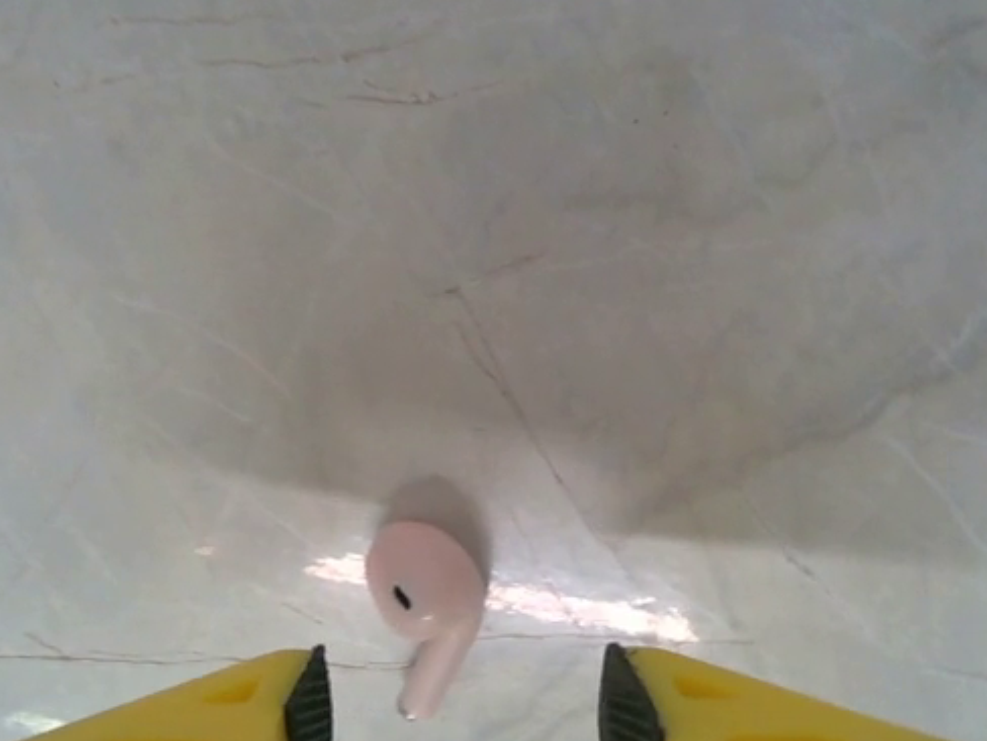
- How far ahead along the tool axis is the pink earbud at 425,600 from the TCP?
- Roughly 21 mm.
